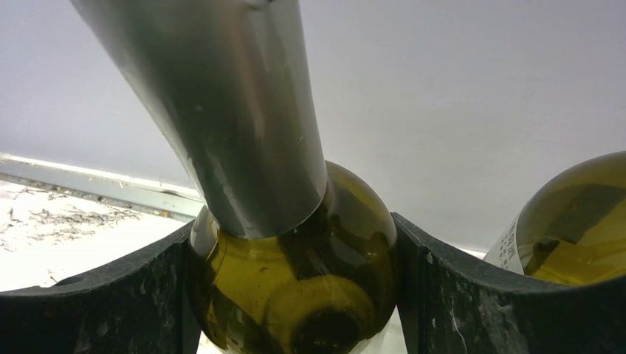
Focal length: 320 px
What distance separates the spot at pixel column 472, row 147 from the spot at pixel column 353, row 237 in m? No need to be exact.
About 0.17 metres apart.
Estimate how far from the lens the spot at pixel column 331, row 26 is. [m] No need to be exact.
Depth: 0.18 metres.
Measure the straight-line distance from the spot at pixel column 367, row 98 to the spot at pixel column 430, row 223. [m] No need to be exact.
I'd say 0.15 metres.
I want to know how far the spot at pixel column 87, row 125 is from the camera. [m] No need to be exact.
Maybe 0.33 metres.
How far does the camera sit from the spot at pixel column 367, row 98 in m? No need to be exact.
Its depth is about 0.21 metres.
Is it the case that the spot at pixel column 430, row 223 lies farther from the camera than the spot at pixel column 588, row 264? (yes/no)
Yes
